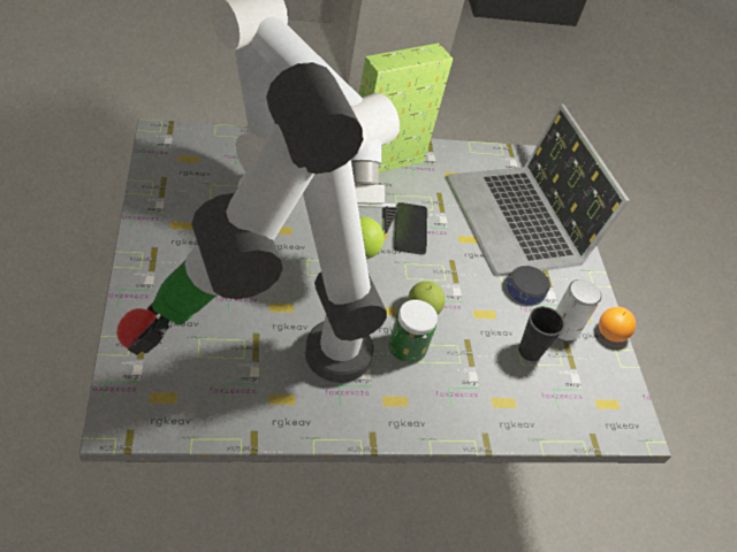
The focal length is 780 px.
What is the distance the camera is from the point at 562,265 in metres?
1.68

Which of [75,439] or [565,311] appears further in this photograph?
[75,439]

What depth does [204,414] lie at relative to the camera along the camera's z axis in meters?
1.33

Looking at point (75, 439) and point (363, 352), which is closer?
point (363, 352)

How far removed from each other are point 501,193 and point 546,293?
12.21 inches

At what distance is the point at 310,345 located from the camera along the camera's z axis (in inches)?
55.71

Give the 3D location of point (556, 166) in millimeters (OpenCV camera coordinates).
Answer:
(426, -249, 1761)

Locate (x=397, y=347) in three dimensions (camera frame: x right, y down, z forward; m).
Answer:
(0.054, 0.134, 1.440)

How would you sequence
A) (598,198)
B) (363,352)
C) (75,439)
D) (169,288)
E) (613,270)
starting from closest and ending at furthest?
(169,288)
(363,352)
(598,198)
(75,439)
(613,270)

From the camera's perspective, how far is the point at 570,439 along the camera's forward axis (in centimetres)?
141.3

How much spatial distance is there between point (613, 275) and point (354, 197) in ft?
6.34

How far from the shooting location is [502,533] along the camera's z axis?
210.4 centimetres

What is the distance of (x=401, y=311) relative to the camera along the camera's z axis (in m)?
1.41

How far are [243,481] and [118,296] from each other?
0.82 meters

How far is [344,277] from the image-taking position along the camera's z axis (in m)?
1.21

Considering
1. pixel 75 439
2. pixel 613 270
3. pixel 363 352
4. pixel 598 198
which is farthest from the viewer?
pixel 613 270

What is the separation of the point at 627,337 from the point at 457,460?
0.44m

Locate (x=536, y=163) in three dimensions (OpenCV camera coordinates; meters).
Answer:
(0.394, -0.264, 1.831)

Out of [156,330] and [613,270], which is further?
[613,270]

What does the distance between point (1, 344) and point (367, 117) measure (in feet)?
4.69

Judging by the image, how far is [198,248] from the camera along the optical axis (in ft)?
3.36

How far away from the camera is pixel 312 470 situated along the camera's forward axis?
2134 mm

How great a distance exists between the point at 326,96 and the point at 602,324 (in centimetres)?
86.4
